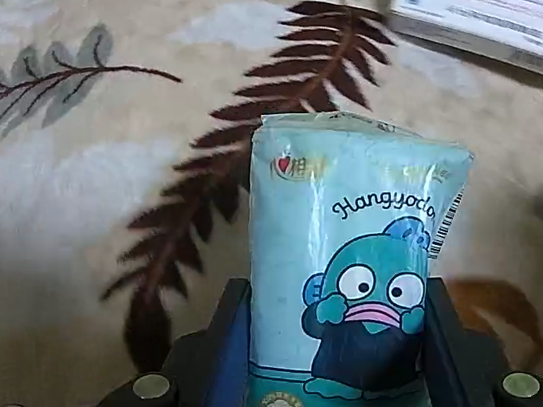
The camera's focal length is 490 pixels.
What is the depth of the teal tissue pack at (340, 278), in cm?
10.9
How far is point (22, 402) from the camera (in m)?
0.11
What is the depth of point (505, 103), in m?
0.26
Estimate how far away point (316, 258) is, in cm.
10.4
